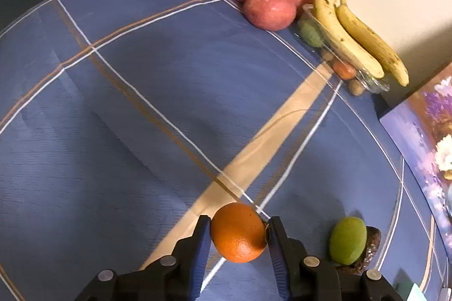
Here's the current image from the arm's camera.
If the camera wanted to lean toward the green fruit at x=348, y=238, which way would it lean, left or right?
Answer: right
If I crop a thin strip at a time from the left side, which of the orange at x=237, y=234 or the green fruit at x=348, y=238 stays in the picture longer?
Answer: the green fruit
